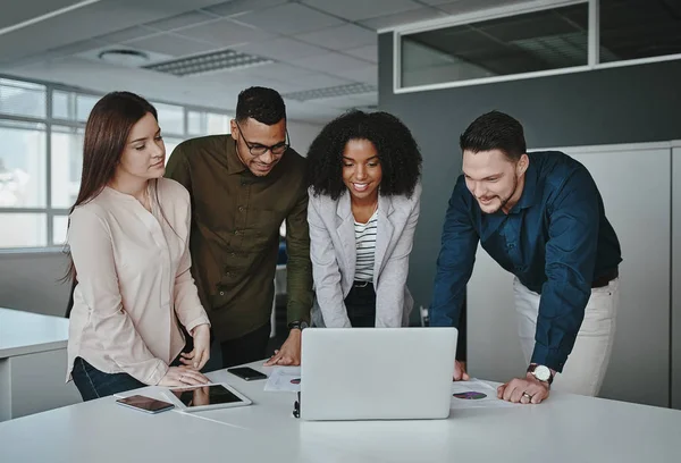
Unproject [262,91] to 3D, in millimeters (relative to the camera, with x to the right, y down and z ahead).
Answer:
(-252, -455, 2242)

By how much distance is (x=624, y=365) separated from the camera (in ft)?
12.7

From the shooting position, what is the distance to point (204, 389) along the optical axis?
6.07 ft

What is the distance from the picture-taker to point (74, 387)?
289 centimetres

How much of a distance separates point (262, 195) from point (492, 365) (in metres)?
2.41

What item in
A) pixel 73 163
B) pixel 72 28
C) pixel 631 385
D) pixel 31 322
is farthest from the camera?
pixel 73 163

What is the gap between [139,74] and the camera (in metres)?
7.91

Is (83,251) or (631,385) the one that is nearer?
(83,251)

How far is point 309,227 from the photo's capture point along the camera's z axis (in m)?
2.48

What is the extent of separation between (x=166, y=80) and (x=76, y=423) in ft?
23.7

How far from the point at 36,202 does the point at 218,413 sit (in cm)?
803

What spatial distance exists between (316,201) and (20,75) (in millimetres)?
6997

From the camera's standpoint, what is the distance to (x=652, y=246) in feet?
12.6

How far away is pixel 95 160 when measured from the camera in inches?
75.0

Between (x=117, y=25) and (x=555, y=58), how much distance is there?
3.51 m

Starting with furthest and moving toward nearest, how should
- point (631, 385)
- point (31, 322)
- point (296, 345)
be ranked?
point (631, 385), point (31, 322), point (296, 345)

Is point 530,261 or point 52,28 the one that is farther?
point 52,28

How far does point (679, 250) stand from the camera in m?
3.81

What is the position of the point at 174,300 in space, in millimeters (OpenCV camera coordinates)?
(-517, 214, 2148)

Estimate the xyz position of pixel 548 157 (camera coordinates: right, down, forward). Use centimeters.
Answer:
(66, -23, 218)

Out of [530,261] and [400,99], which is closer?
[530,261]

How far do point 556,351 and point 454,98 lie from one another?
13.5ft

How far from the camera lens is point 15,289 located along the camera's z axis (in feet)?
21.5
